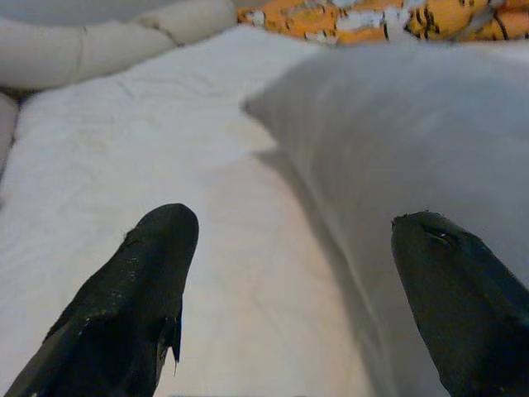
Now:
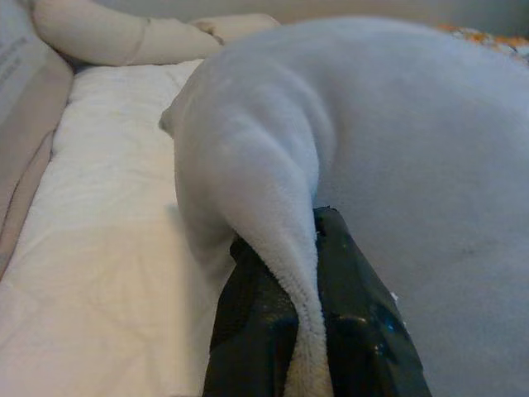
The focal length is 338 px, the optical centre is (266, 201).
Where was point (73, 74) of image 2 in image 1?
[18, 106]
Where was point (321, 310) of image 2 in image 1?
moved
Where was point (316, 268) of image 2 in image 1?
moved
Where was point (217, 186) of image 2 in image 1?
moved
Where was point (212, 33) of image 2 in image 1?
[157, 27]
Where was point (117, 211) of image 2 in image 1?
[78, 262]
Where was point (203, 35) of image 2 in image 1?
[148, 31]
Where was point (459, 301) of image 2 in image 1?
out of view
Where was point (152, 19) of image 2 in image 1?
[88, 27]
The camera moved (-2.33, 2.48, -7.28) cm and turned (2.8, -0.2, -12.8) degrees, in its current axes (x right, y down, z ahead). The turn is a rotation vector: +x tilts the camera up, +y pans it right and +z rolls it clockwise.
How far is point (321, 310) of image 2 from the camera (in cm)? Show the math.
Same point in image 1: it moved, so can't triangulate
Depth by eye: about 5.9 cm
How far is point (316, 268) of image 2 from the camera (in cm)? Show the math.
Same point in image 1: it moved, so can't triangulate
Depth by eye: about 6.4 cm
